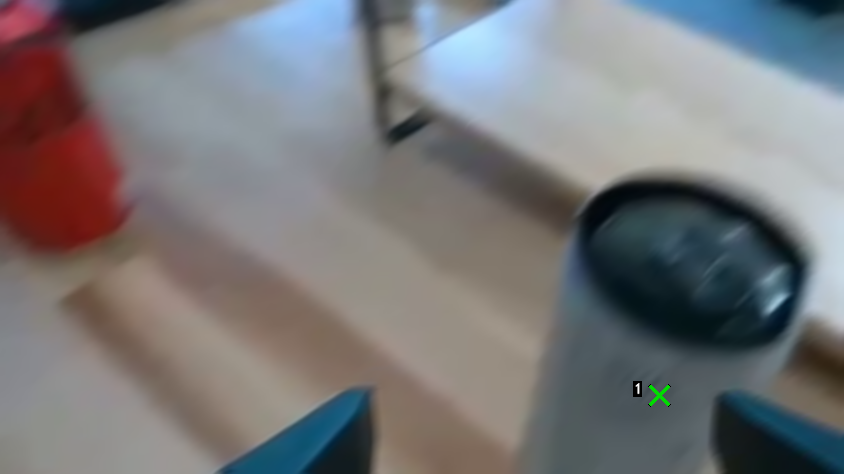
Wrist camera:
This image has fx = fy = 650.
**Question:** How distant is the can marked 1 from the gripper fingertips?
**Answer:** 4.2 centimeters

